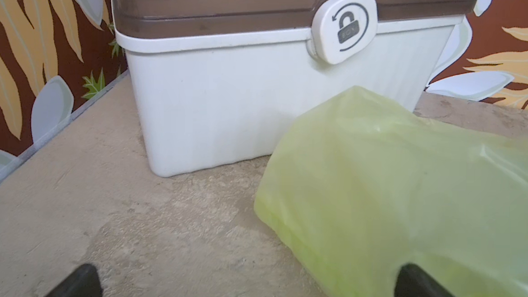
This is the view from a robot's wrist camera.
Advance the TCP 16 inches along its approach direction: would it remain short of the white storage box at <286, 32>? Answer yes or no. no
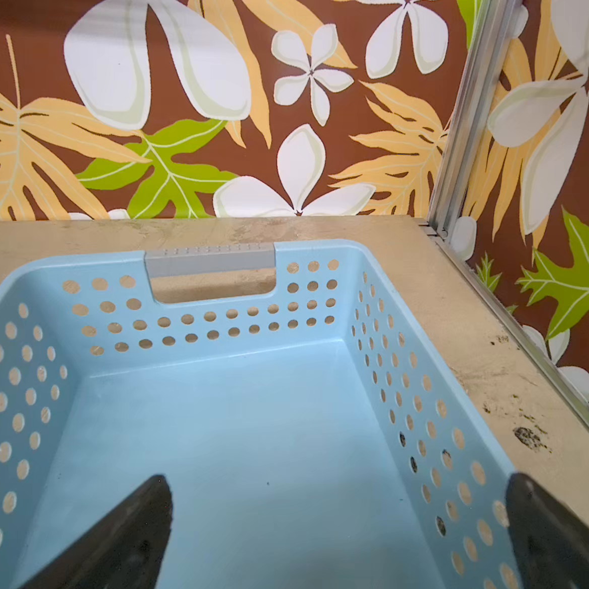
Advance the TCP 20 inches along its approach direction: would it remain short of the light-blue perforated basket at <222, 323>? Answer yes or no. no
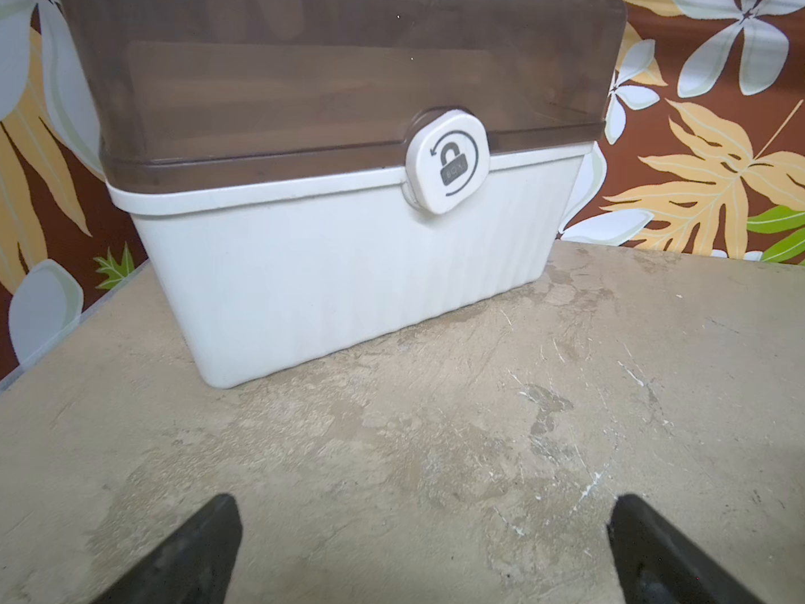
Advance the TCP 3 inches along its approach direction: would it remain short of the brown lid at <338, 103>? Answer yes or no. yes
